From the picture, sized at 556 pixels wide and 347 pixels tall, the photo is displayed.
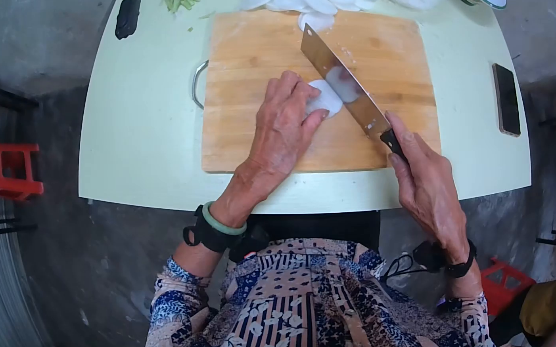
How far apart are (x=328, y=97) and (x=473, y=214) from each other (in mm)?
1380

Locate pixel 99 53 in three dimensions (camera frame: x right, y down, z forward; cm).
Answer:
(-38.7, -23.7, 36.7)

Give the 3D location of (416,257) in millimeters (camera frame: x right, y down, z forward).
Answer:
(210, 137, 318)

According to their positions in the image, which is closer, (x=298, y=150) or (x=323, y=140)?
(x=298, y=150)

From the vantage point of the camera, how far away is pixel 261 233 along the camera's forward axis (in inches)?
13.53

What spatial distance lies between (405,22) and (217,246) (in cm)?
49.2

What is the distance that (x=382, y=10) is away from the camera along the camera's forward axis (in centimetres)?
36.1

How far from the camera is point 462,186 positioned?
339 mm

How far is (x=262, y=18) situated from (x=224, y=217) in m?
0.320

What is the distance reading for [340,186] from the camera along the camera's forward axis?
0.360 metres

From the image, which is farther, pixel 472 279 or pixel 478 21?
pixel 478 21

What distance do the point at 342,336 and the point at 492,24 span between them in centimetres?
76.9

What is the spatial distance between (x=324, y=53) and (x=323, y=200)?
22.6 centimetres

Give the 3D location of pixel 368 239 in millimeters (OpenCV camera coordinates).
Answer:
(219, 167, 558)

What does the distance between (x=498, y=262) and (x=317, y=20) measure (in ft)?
6.694

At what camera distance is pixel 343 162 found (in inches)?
13.45

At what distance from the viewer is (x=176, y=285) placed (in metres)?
0.300

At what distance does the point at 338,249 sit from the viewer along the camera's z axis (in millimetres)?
483

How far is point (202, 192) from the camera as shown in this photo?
14.33 inches

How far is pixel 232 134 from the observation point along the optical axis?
0.349 metres

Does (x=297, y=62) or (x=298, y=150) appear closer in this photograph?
(x=298, y=150)
